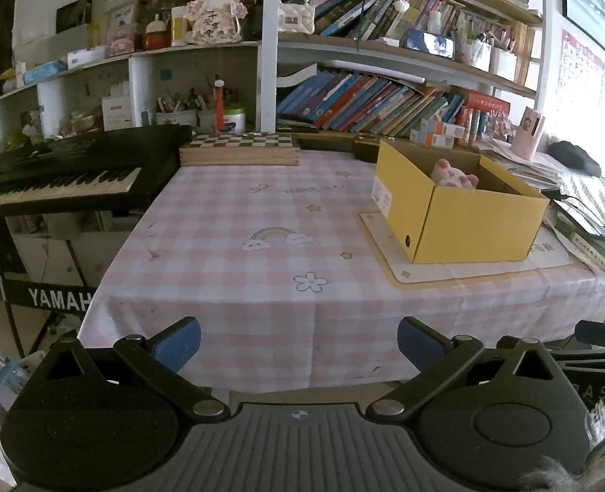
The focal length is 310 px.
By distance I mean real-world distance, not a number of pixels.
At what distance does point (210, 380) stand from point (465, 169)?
0.593 metres

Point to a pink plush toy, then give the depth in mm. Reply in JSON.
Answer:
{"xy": [454, 175], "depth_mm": 459}

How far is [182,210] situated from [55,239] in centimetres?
87.5

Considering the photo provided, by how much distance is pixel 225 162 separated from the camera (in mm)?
672

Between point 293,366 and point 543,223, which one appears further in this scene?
point 543,223

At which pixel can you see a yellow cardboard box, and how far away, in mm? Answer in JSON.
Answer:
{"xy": [473, 224], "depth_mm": 364}

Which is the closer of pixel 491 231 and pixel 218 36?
pixel 491 231

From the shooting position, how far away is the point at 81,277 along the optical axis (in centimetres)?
102.8

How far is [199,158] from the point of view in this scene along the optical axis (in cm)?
66.2

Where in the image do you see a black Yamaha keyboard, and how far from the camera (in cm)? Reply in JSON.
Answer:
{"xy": [64, 175], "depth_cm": 58.8}

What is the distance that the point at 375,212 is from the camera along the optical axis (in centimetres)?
52.3

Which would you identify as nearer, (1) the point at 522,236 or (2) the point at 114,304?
(2) the point at 114,304

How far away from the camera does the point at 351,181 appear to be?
2.091 feet

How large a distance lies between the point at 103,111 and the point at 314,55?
71.9 centimetres

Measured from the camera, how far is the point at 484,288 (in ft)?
1.188

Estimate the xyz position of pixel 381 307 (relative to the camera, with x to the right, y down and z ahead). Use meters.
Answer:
(0.092, 0.071, 0.345)

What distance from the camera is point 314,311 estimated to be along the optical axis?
338 millimetres

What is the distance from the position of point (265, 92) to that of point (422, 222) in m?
0.569

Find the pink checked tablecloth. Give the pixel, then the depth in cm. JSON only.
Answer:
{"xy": [268, 261], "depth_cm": 38.5}

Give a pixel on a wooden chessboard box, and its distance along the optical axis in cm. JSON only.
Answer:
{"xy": [240, 149], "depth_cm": 66.2}

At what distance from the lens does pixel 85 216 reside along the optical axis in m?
0.896

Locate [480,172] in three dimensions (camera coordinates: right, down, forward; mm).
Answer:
(363, -149, 534)
